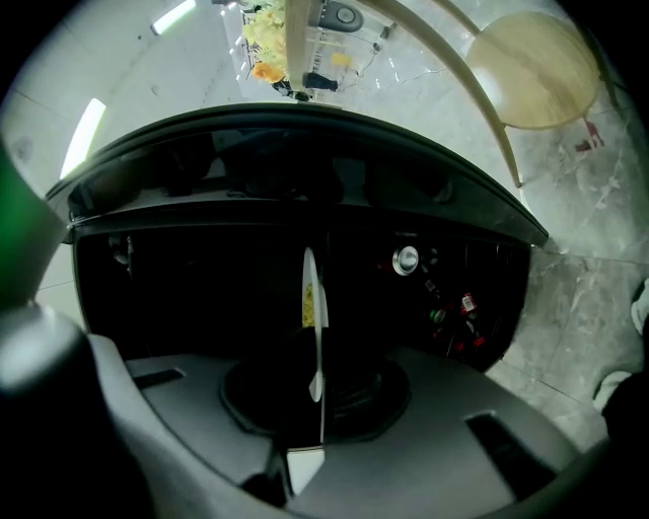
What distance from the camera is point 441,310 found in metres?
0.35

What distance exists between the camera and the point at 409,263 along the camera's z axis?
0.25 metres
